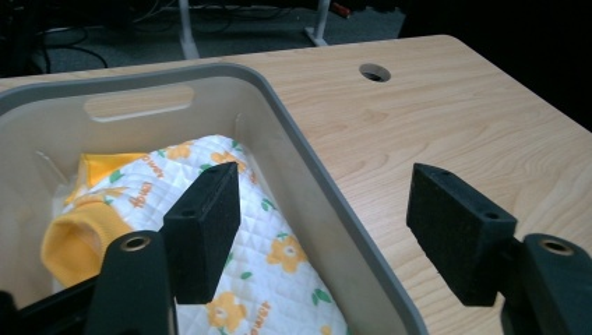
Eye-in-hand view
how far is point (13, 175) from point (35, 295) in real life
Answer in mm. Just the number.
82
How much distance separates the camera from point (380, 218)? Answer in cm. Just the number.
29.1
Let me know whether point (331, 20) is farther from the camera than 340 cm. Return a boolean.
False
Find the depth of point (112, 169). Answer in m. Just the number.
0.251
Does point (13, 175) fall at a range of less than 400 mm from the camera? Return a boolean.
True
